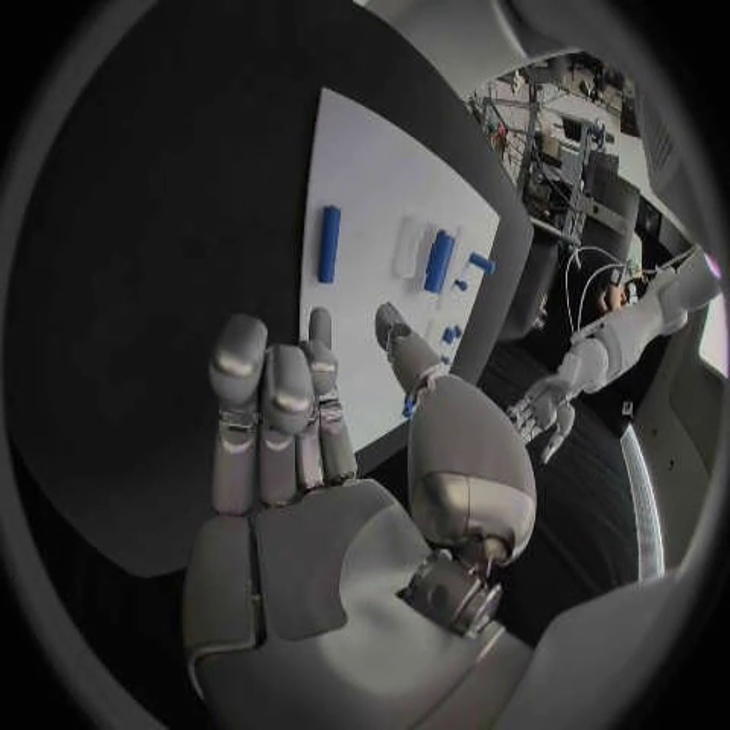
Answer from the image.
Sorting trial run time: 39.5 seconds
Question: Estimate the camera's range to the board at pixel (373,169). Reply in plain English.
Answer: 5.8 inches.

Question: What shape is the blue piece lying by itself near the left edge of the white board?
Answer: It is a long, straight bar shape.

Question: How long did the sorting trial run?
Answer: 39.5 seconds

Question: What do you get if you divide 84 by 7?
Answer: Dividing 84 by 7 gives 12.

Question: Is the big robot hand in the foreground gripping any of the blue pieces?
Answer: No, it doesn't appear to be gripping any of them.

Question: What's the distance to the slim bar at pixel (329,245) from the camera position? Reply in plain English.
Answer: I'd say 5.6 inches.

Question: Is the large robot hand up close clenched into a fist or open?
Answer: It is open, with its fingers extended.

